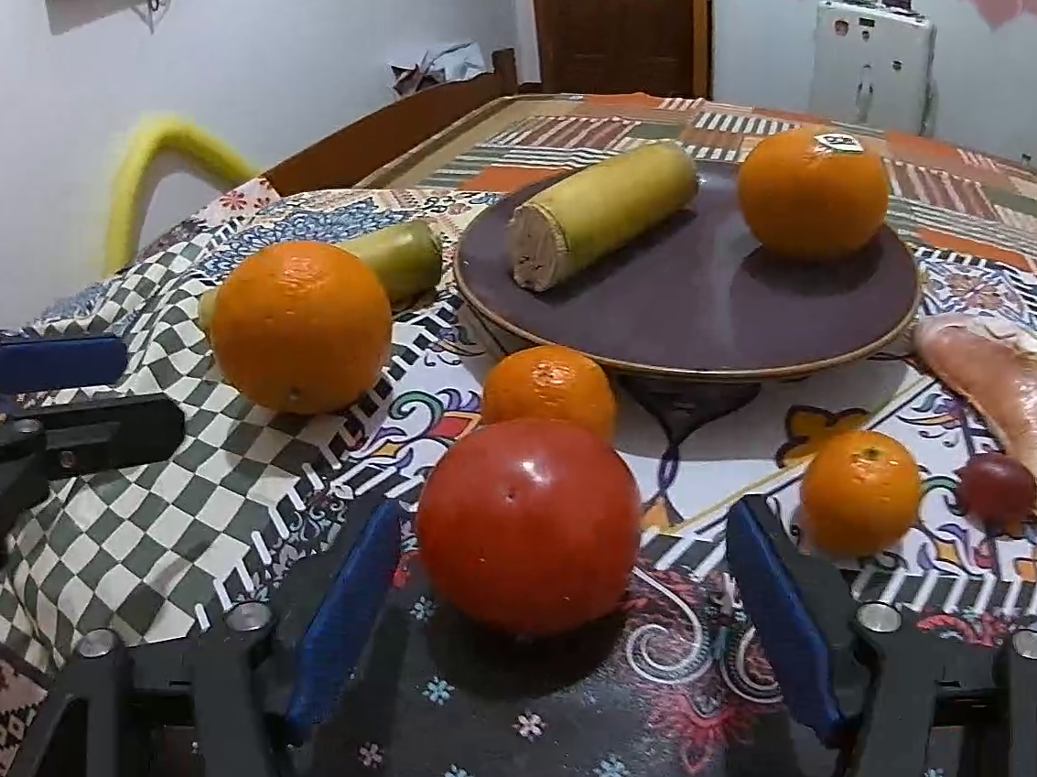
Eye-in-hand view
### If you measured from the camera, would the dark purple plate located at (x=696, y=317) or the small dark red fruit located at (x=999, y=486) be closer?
the small dark red fruit

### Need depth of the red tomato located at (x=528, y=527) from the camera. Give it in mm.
The camera is 98 mm from the red tomato located at (x=528, y=527).

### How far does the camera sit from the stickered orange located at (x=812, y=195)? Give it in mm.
Depth: 199 mm.

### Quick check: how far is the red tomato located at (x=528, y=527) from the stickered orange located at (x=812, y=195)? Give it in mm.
They're about 174 mm apart.

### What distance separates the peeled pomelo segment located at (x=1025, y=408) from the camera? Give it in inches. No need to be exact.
About 6 in.

